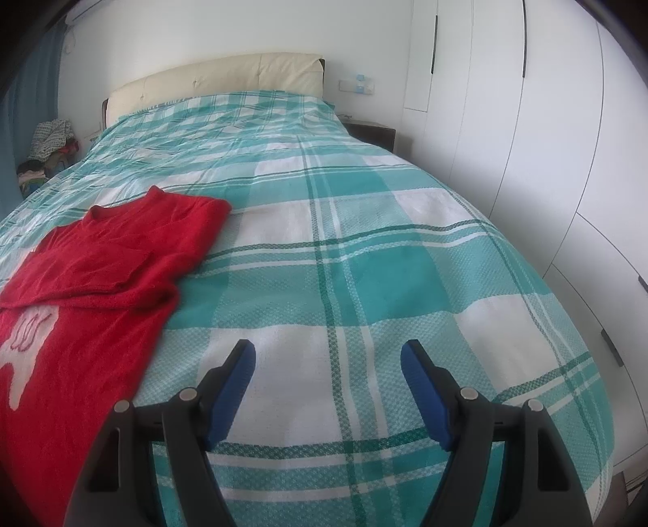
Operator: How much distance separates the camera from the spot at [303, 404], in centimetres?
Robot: 11.3
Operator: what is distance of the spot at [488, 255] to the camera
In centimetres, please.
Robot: 19.5
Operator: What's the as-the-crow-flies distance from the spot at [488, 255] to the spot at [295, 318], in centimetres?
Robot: 18.0
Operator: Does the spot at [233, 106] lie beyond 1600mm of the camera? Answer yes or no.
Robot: No
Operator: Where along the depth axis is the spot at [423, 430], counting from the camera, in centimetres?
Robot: 10.6
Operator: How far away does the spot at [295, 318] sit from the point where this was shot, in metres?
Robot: 0.159
